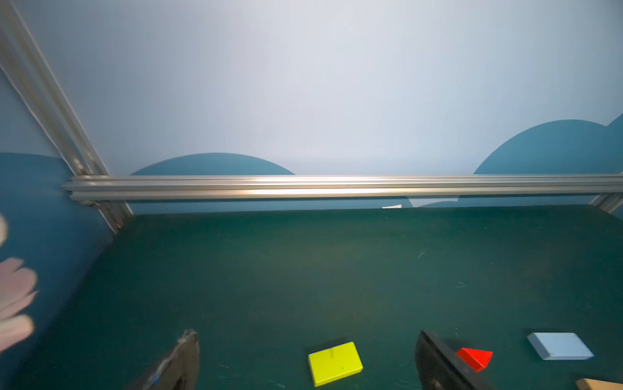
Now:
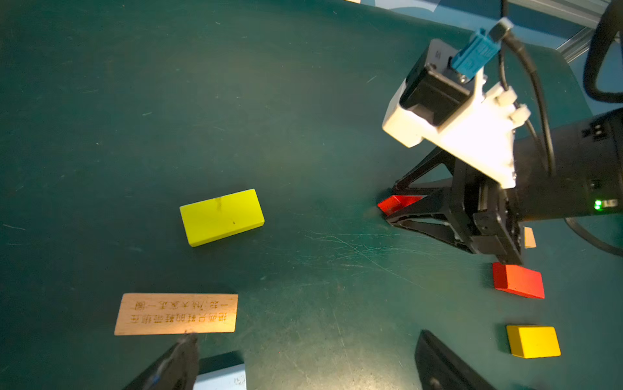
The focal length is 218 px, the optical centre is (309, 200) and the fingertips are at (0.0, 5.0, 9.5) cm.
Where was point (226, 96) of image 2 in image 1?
[327, 278]
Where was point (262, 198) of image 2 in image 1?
[359, 349]
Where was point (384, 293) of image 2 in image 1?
out of view
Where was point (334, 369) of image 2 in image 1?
out of view
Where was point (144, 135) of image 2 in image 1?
[285, 305]
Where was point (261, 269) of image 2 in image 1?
out of view
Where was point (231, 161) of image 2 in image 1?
[335, 320]
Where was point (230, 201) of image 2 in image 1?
[338, 351]
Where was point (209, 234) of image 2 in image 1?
[326, 376]
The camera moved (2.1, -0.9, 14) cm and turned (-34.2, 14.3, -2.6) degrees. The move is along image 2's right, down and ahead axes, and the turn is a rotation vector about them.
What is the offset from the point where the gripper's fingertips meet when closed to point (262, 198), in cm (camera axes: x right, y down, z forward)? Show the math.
In image 1: (359, 349)
Lens distortion: small
Corrected for the turn = (359, 349) rotated by (34.2, -14.3, 2.6) degrees = (296, 199)
Shift in x = 296 - 262 = 34 px
Pixels from centre = 296 - 309 = -13 px
Depth = (focal length * move right - pixels from centre * move ahead) / shift = (218 * 2.1 - (-13) * 14) / 34 = (457.8 - (-182)) / 34 = 639.8 / 34 = 18.8 cm
Right of the camera = (x - centre x) * depth / focal length = (262 - 309) * 18.8 / 218 = -4.1 cm
Down from the camera = (y - centre y) * depth / focal length = (198 - 200) * 18.8 / 218 = -0.2 cm
Offset = (right, down, depth) - fingertips = (-4.1, -0.2, 18.8) - (0.0, 5.0, 9.5) = (-4.1, -5.2, 9.3) cm
Would closing now pinch that exact spot? no
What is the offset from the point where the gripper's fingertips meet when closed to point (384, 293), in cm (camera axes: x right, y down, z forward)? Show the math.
In image 1: out of view, so can't triangulate
Depth by eye: about 20.8 cm
Right of the camera: about 7.2 cm
Down from the camera: about 8.3 cm
Offset = (right, down, depth) - fingertips = (7.2, 8.3, 20.8) - (0.0, 5.0, 9.5) = (7.2, 3.3, 11.3) cm
Would closing now pinch that exact spot? no
